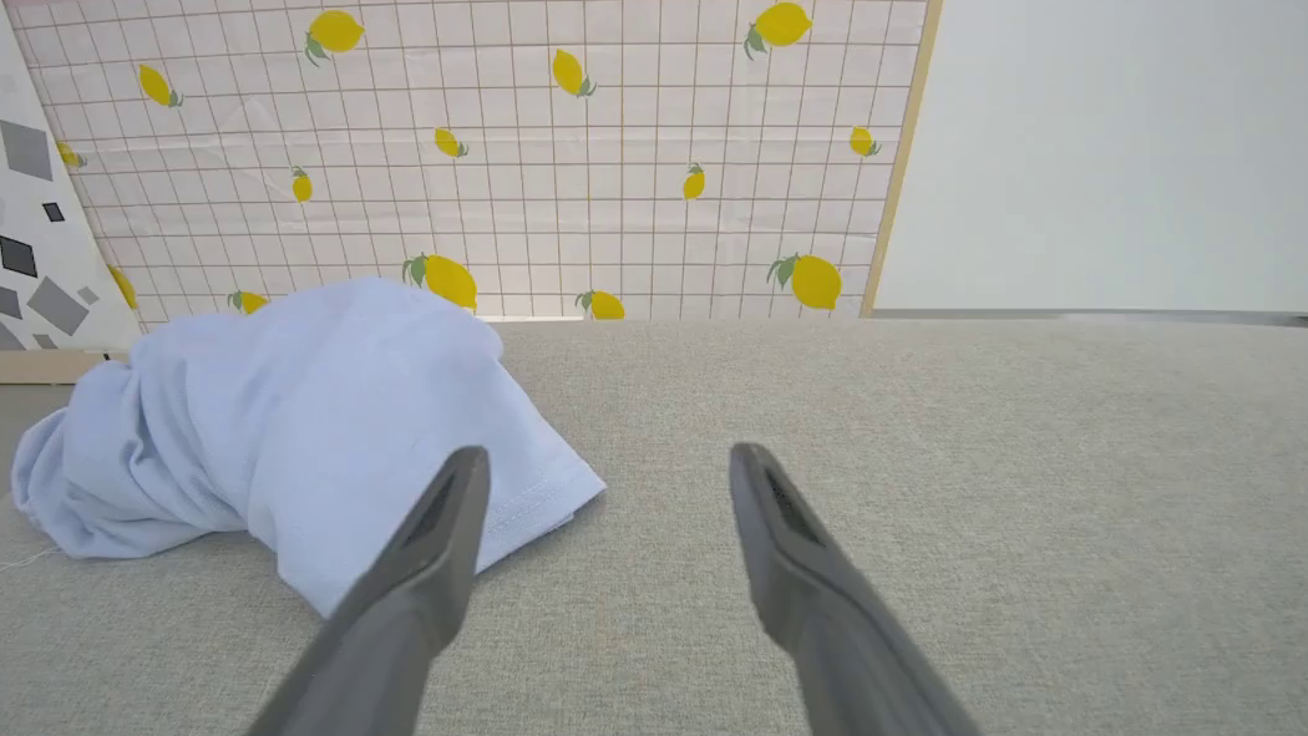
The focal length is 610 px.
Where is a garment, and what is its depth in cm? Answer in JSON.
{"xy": [287, 420], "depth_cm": 25.8}
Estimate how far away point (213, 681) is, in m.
0.227
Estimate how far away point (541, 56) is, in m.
0.818
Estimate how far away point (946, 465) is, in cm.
31.3
